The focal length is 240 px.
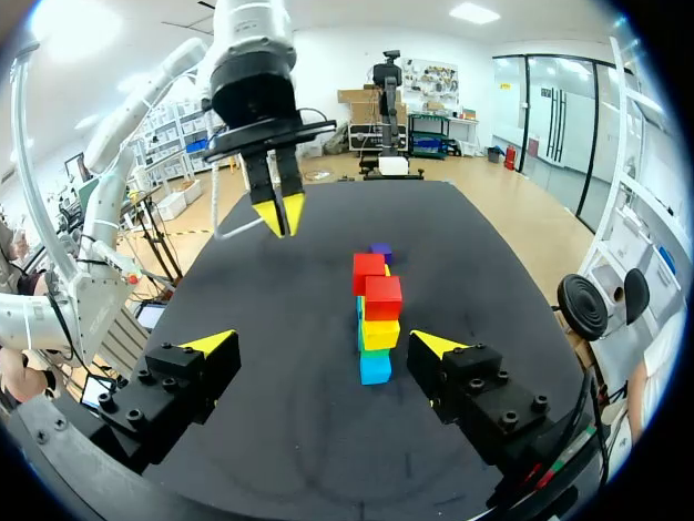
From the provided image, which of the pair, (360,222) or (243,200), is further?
(243,200)

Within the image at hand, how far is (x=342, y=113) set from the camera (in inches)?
140.97

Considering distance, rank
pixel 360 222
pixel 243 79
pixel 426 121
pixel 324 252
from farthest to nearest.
pixel 426 121, pixel 360 222, pixel 324 252, pixel 243 79

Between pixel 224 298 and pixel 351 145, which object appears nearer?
pixel 224 298

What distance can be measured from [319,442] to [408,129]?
4263mm

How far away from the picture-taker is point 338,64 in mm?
3011

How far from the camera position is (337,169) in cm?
319.0

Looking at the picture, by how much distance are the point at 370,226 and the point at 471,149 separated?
15.071 feet

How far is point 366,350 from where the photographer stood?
236 millimetres

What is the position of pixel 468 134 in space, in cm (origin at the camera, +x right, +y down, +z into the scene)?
(248.6, -248.7, 376.6)

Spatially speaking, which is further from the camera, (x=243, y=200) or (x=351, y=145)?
(x=351, y=145)

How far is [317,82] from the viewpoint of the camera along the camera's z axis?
3200 mm

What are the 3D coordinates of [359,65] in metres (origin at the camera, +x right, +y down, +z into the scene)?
(0.285, -3.360, 3.029)

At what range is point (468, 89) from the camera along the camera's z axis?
125.40 inches

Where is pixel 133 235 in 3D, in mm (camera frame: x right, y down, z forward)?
(-2909, -316, 2208)

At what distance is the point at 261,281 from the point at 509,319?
407 millimetres

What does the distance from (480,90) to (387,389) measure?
5.24 meters

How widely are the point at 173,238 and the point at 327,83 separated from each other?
3477 millimetres

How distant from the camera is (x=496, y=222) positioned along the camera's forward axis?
193.1 cm

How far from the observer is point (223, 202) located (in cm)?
256.8

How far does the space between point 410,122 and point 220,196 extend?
3.34 meters

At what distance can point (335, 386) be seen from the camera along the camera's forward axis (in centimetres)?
24.0

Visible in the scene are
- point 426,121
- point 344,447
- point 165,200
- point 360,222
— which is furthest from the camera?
point 426,121
